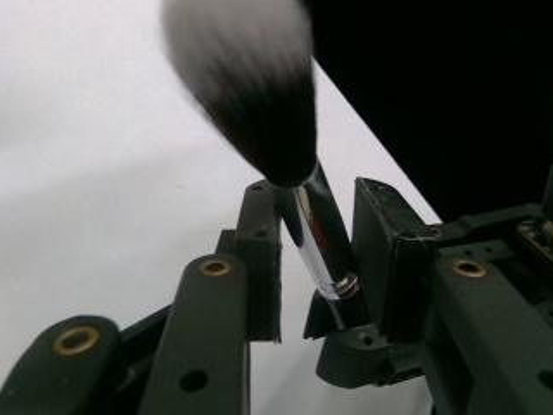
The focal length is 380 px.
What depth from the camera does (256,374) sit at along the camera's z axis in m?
0.201

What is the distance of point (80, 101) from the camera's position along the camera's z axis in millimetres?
215

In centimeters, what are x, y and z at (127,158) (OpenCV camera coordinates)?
(-8.6, -2.8, 21.6)

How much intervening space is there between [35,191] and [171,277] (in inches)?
2.98

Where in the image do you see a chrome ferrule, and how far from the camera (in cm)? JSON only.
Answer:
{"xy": [327, 237], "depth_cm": 9.3}

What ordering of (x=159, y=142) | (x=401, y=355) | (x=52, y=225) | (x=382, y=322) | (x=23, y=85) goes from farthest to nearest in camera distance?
(x=159, y=142) > (x=23, y=85) > (x=52, y=225) > (x=401, y=355) > (x=382, y=322)

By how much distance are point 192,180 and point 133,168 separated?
0.123 ft

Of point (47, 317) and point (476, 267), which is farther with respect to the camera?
point (47, 317)

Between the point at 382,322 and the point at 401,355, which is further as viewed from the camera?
the point at 401,355

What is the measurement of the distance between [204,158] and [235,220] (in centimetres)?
4.9

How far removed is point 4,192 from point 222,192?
12.0 centimetres

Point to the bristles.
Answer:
(247, 85)

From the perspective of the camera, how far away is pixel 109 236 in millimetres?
187

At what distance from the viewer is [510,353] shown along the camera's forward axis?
0.051 meters

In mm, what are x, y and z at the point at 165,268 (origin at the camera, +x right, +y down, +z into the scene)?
(-58, 32, 197)

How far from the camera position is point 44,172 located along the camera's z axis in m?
0.181

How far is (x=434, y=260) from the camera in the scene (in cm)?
7.5

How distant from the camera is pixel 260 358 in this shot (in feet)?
0.676

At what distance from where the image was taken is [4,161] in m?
0.172
